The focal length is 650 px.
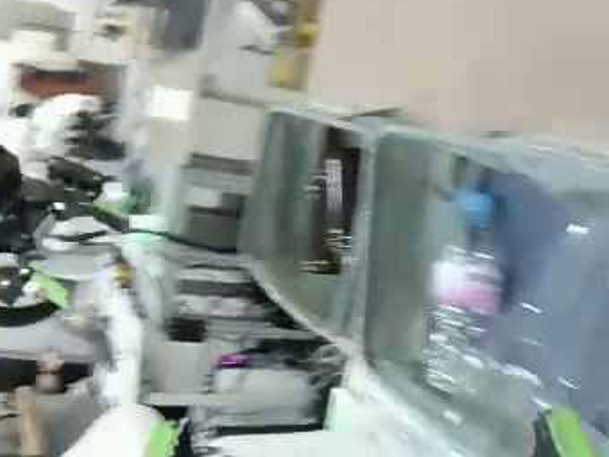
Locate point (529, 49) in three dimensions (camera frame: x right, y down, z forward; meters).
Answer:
(0.198, -0.161, 0.537)

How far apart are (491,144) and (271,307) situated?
7.062ft

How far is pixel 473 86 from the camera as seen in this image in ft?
1.976

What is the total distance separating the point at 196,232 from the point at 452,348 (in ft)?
6.819

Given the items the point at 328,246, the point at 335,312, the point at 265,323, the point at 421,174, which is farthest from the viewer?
the point at 265,323

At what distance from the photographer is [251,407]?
8.382 feet

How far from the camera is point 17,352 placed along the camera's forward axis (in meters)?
5.432

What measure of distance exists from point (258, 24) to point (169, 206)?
49.49 inches

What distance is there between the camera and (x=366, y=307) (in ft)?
1.852

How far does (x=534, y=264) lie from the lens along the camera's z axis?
504 millimetres

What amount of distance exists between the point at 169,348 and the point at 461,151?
2.062 meters

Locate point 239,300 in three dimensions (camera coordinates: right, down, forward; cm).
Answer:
(-26.3, 28.5, 257.1)

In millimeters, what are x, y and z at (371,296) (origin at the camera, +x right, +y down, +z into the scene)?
(59, 60, 566)

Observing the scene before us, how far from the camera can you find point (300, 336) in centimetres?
251.4

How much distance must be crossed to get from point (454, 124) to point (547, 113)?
0.415 ft

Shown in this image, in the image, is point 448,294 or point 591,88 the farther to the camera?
point 448,294

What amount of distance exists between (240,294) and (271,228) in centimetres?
174.8

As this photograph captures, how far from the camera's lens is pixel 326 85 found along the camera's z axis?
0.887 meters

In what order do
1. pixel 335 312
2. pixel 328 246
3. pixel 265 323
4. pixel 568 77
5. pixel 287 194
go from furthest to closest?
1. pixel 265 323
2. pixel 287 194
3. pixel 328 246
4. pixel 335 312
5. pixel 568 77

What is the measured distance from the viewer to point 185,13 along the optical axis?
7.080 ft

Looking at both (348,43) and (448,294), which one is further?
(348,43)

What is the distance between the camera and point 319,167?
0.790 metres

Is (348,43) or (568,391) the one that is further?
(348,43)
